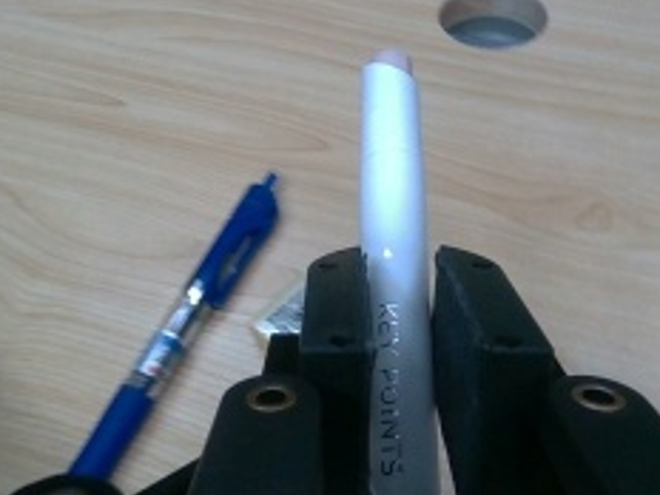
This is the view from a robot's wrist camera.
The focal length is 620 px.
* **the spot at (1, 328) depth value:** 21.4cm
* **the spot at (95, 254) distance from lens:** 23.0cm
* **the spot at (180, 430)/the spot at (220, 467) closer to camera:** the spot at (220, 467)
